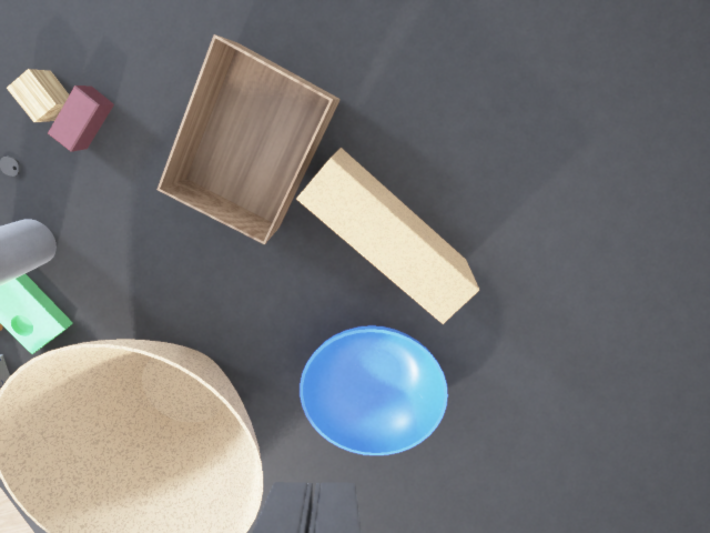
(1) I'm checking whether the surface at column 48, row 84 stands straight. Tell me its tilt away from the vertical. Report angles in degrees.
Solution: 1
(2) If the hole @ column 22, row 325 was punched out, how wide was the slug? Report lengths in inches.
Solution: 1.0
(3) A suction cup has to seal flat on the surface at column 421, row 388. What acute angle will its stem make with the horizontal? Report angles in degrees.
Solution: 49
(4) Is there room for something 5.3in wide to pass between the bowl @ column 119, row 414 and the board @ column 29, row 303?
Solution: no
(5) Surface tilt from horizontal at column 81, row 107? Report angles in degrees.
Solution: 0
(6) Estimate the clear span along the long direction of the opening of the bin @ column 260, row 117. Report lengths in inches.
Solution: 5.1
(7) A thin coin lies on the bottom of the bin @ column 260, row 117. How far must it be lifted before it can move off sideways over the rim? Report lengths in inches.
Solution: 2.2
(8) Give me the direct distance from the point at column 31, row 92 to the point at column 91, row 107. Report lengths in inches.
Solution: 2.0
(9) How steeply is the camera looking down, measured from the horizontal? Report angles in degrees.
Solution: 70
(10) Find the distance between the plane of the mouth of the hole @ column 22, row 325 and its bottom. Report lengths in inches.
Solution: 0.3
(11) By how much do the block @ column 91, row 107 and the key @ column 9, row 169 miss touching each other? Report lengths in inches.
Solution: 2.4
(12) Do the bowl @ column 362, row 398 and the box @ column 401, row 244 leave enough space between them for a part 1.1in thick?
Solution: yes
